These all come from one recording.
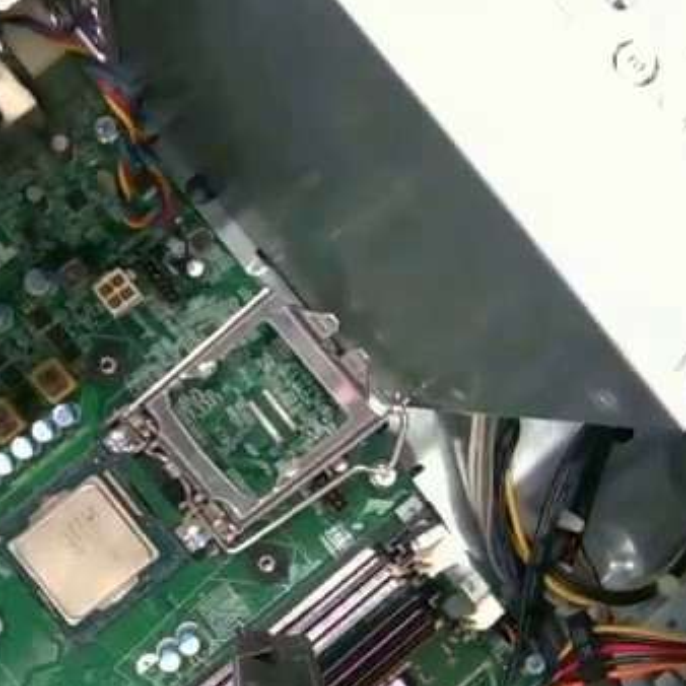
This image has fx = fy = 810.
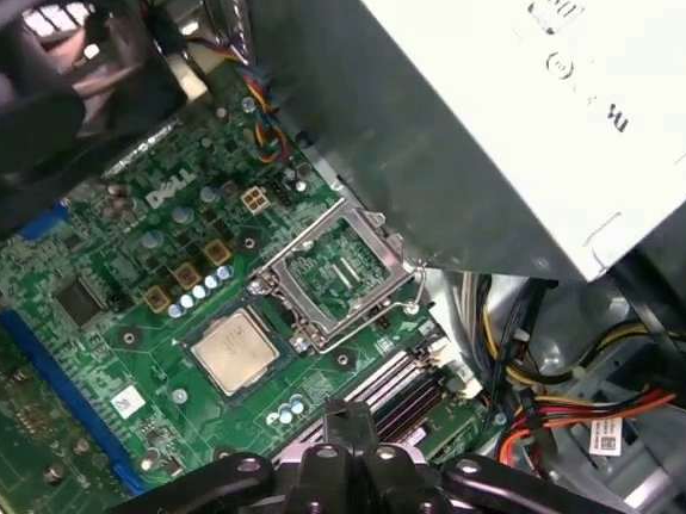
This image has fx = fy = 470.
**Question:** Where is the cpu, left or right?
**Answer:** left

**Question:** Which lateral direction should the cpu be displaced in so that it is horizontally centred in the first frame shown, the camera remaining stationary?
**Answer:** right

